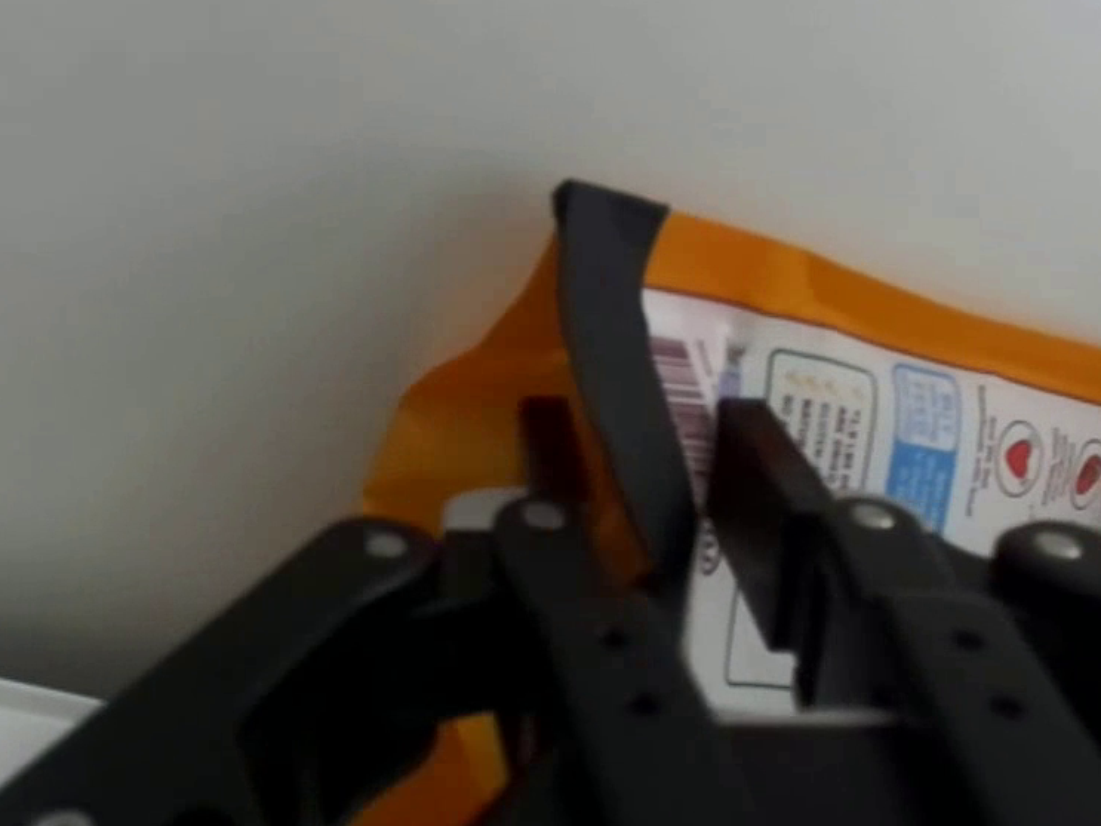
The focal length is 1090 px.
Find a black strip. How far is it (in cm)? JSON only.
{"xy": [621, 365], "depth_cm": 15.7}
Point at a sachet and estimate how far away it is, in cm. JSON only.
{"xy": [969, 454], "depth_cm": 19.8}
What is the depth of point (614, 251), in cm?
16.2
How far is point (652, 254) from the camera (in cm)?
16.9
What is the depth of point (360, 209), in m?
0.17
